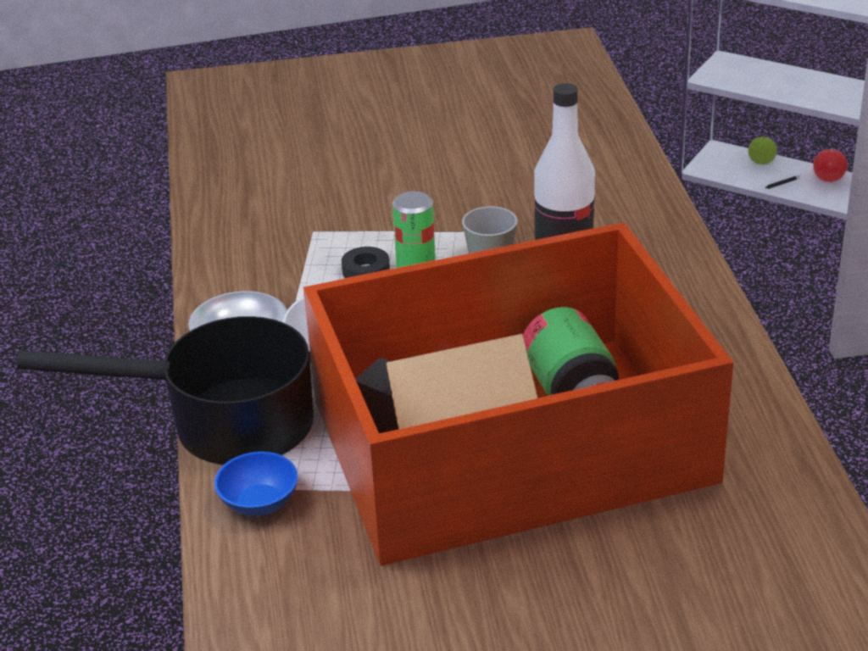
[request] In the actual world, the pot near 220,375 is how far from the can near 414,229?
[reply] 0.32 meters
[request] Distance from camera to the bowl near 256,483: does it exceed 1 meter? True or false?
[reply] true
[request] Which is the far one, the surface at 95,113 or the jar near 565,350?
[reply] the surface at 95,113
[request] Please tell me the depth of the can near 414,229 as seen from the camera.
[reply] 2.01 meters
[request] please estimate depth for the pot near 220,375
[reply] 1.92 meters
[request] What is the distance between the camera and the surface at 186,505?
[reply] 1.75 meters
